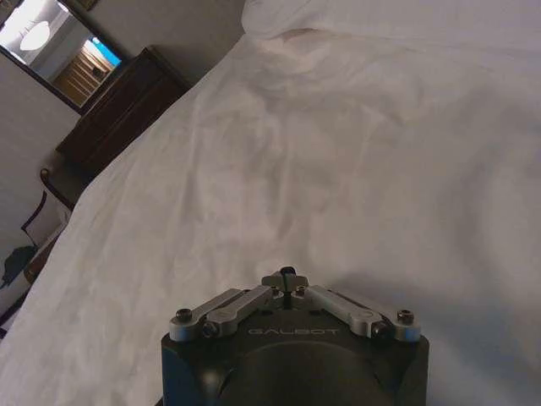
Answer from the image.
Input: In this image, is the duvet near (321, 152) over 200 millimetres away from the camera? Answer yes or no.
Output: Yes.
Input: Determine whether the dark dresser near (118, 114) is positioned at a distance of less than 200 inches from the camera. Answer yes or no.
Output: Yes.
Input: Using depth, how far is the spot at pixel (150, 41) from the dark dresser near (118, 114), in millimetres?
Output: It's about 780 millimetres.
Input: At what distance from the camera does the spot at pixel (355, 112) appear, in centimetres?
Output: 37.2 centimetres from the camera.
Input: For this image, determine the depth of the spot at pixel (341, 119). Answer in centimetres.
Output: The spot at pixel (341, 119) sits about 37.8 centimetres away.
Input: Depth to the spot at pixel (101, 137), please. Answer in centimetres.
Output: 277.1 centimetres.
